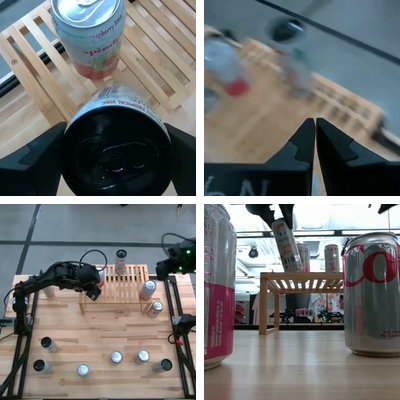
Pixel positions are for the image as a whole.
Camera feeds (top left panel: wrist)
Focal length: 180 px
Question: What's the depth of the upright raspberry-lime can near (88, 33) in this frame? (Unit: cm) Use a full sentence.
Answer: The z-distance from the camera to the upright raspberry-lime can near (88, 33) is 13.8 centimetres.

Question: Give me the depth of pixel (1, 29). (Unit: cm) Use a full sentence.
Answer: From the lens, pixel (1, 29) is about 141.7 centimetres away.

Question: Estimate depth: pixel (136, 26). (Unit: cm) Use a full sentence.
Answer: The estimated depth of pixel (136, 26) from the camera is 26.6 centimetres.

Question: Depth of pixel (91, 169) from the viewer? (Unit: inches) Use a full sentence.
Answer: The z-distance from the camera to pixel (91, 169) is 3.5 inches.

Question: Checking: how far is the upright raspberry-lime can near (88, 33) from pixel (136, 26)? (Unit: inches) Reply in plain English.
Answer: Straight-line distance, the upright raspberry-lime can near (88, 33) to pixel (136, 26): 6.1 inches.

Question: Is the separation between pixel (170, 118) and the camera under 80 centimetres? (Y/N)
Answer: Y.

